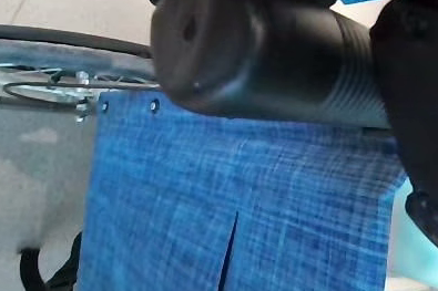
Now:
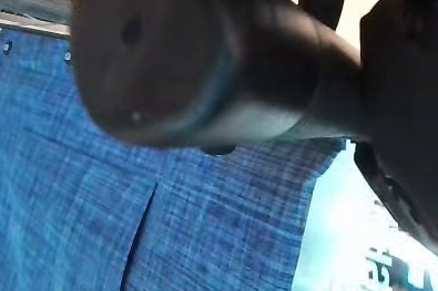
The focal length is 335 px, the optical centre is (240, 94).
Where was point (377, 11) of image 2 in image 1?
on the gripper
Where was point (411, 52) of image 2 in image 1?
on the gripper
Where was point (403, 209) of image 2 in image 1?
on the gripper
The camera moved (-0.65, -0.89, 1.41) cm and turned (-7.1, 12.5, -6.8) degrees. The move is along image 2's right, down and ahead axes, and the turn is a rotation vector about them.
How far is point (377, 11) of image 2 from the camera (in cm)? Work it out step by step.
In image 1: it moves with the camera, so can't triangulate
Depth by eye: about 8.0 cm
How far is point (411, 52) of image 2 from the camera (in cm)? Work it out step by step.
In image 1: it moves with the camera, so can't triangulate
Depth by eye: about 7.1 cm
